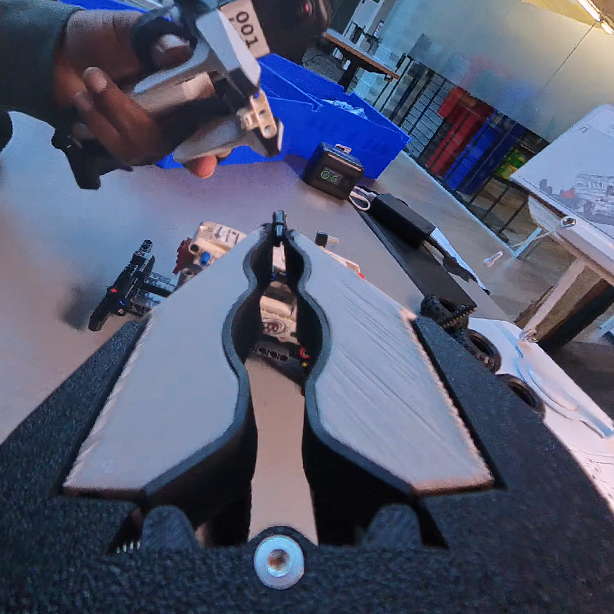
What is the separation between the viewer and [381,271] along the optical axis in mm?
559

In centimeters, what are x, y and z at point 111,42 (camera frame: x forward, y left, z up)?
(25.2, 12.0, 16.2)

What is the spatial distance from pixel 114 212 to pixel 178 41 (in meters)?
0.190

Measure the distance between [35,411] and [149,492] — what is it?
0.027 metres

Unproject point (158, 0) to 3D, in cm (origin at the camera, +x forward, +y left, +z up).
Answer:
(325.8, 118.0, 242.6)

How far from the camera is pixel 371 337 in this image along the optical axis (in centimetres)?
9.3

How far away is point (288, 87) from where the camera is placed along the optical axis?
25.60 inches

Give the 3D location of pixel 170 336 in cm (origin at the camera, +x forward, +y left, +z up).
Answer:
(9.0, 2.8, -0.6)

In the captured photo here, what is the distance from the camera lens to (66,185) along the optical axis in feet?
1.177

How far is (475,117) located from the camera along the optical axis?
16.235ft

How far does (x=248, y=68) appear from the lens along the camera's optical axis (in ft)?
0.618

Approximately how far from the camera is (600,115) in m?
0.505

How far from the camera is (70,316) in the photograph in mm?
266

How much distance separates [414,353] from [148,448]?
5.2 cm

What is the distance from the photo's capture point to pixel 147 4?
9.013 feet

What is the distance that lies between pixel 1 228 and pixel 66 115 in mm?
89
